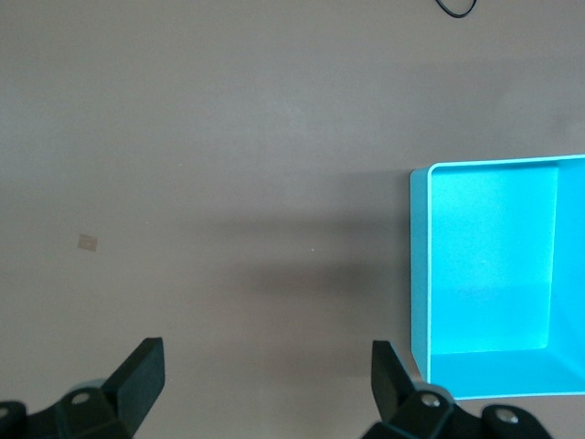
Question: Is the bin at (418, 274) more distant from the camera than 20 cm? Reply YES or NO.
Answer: YES

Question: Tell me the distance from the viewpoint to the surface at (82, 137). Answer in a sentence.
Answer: That's 52.8 cm.

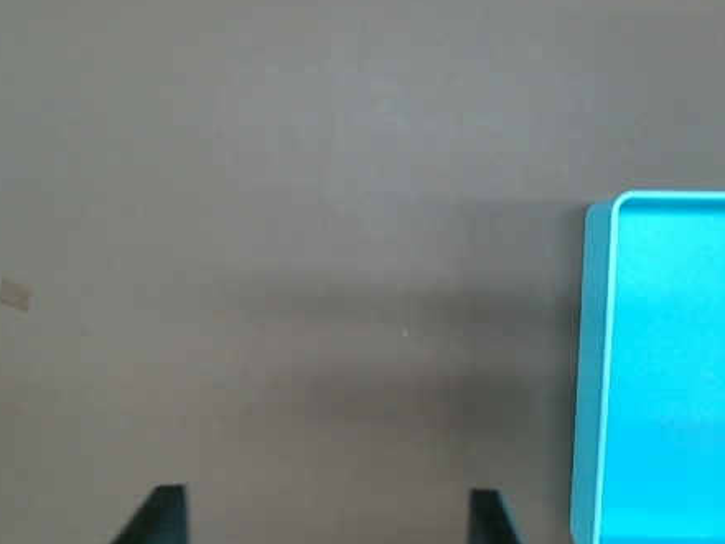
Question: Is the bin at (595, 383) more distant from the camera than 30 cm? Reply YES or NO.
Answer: YES

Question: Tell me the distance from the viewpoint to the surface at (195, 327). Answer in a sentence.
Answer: That's 57.1 cm.

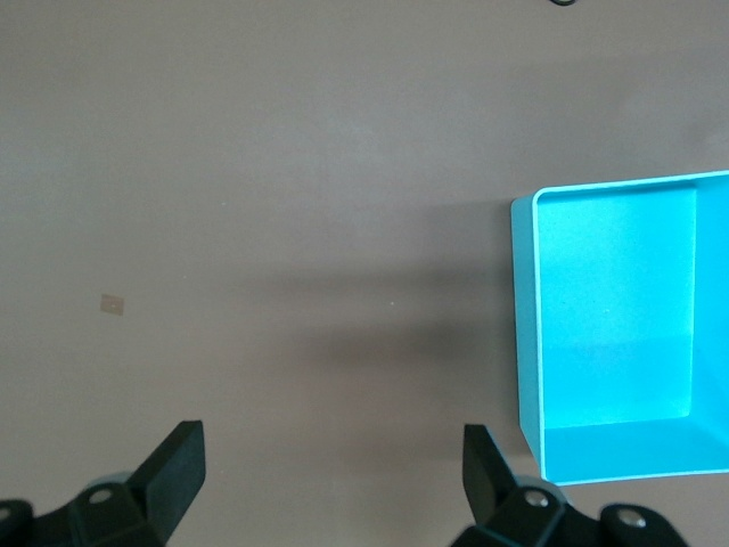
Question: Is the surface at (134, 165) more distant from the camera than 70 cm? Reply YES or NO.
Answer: NO

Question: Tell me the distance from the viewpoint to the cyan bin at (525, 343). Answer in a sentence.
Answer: That's 51.2 cm.

